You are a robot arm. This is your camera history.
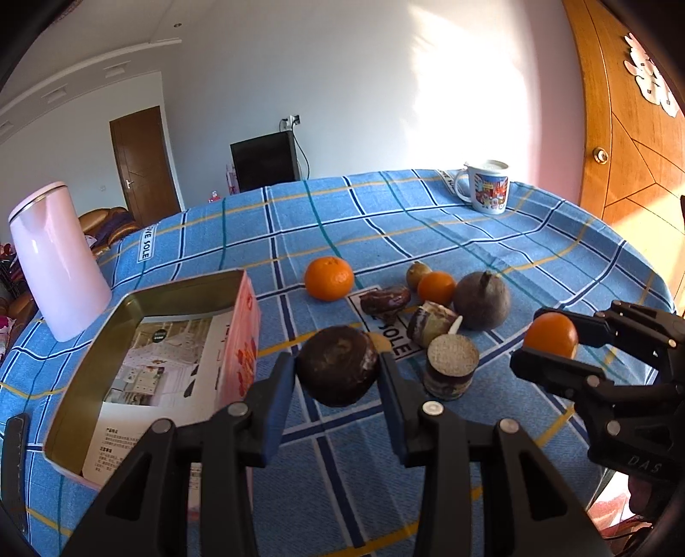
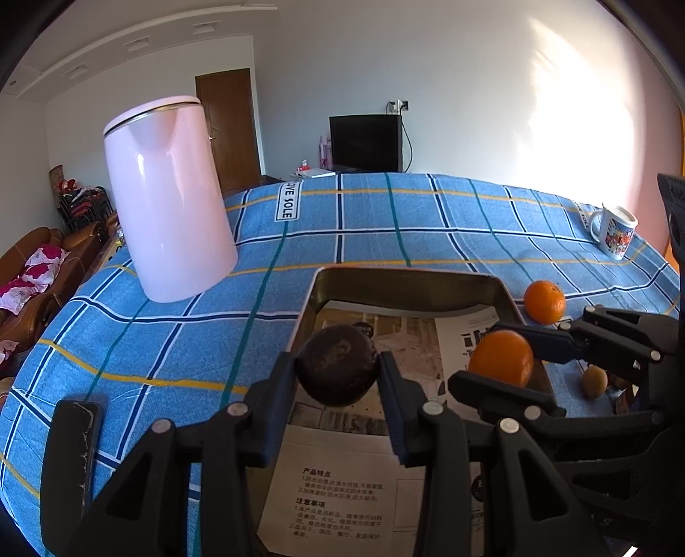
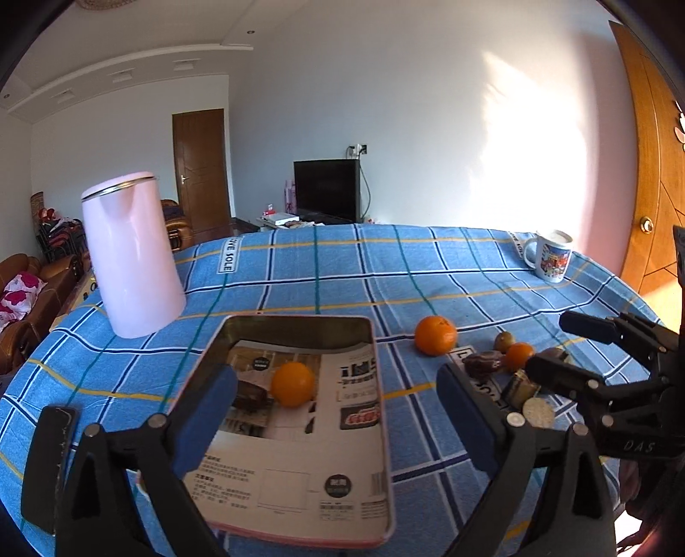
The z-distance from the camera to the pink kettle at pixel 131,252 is 25 cm.
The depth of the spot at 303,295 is 38 cm.
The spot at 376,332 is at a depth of 30 cm.
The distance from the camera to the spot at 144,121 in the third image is 246 cm.
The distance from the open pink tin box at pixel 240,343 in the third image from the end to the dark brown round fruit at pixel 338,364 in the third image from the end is 9 cm.
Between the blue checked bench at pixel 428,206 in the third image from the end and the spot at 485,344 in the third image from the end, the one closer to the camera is the spot at 485,344 in the third image from the end.
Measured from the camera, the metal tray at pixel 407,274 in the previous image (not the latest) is 20 cm away.
